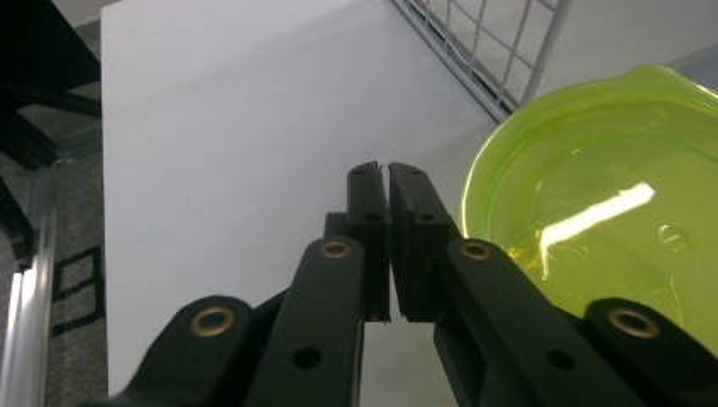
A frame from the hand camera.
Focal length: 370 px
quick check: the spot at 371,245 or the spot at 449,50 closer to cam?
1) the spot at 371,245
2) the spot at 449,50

1)

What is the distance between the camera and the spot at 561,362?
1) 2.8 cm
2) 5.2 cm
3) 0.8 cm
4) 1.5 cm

2)

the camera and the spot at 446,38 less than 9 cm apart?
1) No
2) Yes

1)

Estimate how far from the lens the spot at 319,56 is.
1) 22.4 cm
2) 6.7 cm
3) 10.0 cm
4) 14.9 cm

1)

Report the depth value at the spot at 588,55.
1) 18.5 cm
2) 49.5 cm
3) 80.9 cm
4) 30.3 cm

1)

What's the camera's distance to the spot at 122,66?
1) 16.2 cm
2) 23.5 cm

2)

